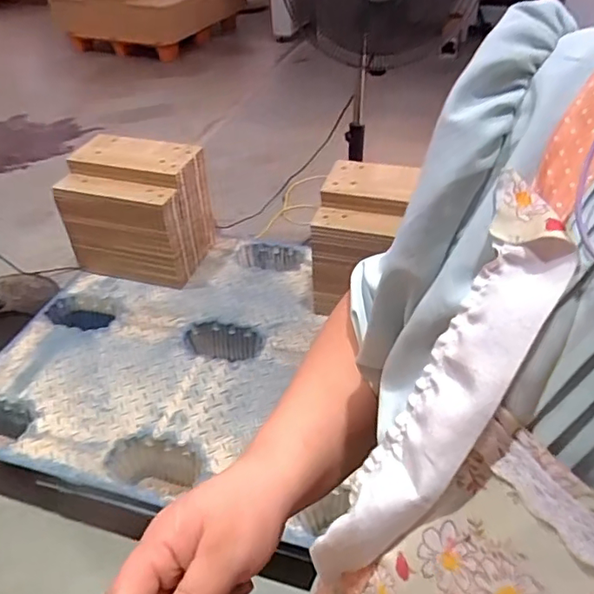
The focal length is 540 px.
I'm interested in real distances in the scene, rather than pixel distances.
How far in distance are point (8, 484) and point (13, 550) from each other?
0.624ft

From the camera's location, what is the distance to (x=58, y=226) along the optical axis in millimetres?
2345

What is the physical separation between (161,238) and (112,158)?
0.920 feet

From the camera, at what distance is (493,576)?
0.18m

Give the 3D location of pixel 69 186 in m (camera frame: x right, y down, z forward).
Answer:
(-0.666, -0.324, 1.581)

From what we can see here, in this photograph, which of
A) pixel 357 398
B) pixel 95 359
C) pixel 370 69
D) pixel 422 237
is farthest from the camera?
pixel 95 359

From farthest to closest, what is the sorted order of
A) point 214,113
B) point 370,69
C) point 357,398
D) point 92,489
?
point 214,113 → point 370,69 → point 92,489 → point 357,398

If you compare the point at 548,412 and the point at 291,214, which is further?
the point at 291,214

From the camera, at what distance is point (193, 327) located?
1.56 meters

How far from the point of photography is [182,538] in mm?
294

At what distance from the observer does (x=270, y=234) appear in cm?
213.3

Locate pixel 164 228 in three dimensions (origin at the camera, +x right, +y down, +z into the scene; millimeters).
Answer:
(-382, -197, 1561)

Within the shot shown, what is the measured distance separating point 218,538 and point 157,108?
265.6 cm

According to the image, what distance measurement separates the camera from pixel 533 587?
17.8cm

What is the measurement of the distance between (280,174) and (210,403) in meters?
1.44

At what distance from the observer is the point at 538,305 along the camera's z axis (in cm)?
18.9

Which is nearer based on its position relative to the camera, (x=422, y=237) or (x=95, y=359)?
(x=422, y=237)

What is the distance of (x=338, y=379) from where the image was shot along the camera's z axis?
0.37 meters

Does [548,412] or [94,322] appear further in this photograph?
[94,322]

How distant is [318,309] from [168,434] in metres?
0.54

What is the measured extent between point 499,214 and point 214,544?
220mm

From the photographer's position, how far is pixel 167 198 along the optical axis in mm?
1504

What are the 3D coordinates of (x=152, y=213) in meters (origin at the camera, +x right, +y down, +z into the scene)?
(-0.406, -0.235, 1.519)
